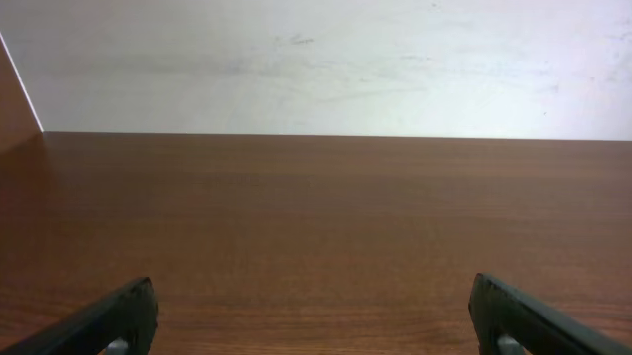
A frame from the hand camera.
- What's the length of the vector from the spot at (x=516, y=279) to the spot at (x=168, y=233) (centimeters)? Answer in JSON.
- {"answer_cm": 38.4}
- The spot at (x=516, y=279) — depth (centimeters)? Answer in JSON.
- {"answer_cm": 32.4}
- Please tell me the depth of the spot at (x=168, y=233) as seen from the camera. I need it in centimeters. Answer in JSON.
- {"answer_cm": 38.5}
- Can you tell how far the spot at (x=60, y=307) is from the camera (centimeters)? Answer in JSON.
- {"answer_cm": 29.5}
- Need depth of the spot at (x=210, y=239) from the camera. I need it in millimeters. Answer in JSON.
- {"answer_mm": 377}
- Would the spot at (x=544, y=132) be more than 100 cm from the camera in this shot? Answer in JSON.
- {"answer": false}
